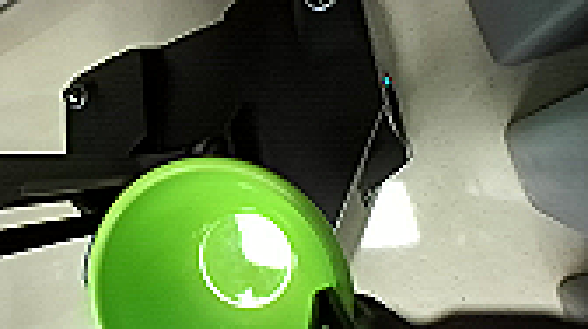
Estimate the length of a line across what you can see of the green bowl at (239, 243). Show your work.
True size ≈ 11.8 cm
Opposite edges: (96, 243), (334, 243)
Apparent size = 334 - 96 = 238 px
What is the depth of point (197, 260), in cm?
18.4
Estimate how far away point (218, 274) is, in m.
0.182
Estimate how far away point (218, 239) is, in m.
0.185
